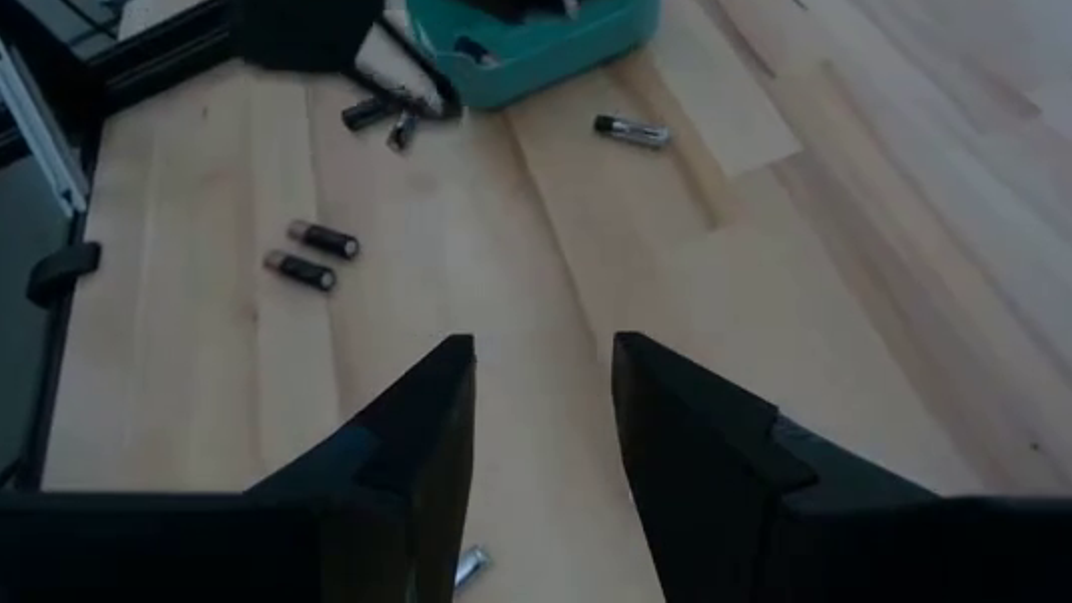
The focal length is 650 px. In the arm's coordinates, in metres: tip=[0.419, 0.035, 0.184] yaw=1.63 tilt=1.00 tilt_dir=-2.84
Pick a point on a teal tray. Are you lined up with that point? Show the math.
Teal tray: pixel (586, 43)
Going straight down, the gripper lands at: (669, 550)
Gap right in the picture ≈ -0.001 m
Gap up in the picture ≈ 0.272 m
Picture right, in the arm's axes = (cos(yaw), sin(yaw)) = (cos(1.63), sin(1.63)) = (-0.059, 0.998)
Picture up, in the arm's axes = (-sin(yaw), cos(yaw)) = (-0.998, -0.059)
Move = gap right · picture right + gap up · picture up = -0.001 · (-0.059, 0.998) + 0.272 · (-0.998, -0.059) = (-0.271, -0.017) m
Target = tip + move = (0.419, 0.035) + (-0.271, -0.017) = (0.148, 0.018) m
Length of the move = √((-0.271)² + (-0.017)²) = 0.272 m
Lined up (within 0.02 m)? 0.272 ≥ 0.02, so no
